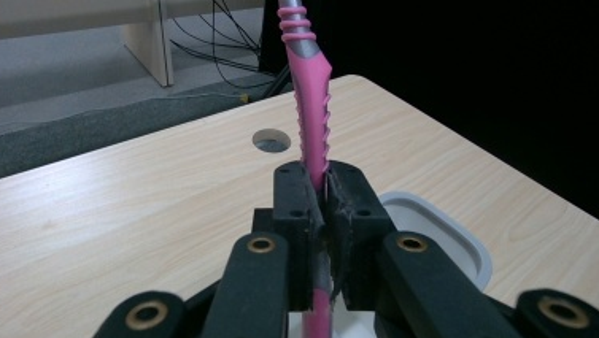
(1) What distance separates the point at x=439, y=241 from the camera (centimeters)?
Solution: about 22.4 centimeters
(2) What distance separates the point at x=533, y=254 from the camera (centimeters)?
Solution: about 36.8 centimeters
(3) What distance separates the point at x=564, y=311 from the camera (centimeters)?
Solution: about 5.9 centimeters
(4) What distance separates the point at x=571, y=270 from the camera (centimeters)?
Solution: about 36.0 centimeters
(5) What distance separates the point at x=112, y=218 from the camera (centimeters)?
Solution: about 31.7 centimeters
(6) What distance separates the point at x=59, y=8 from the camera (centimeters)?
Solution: about 121.0 centimeters
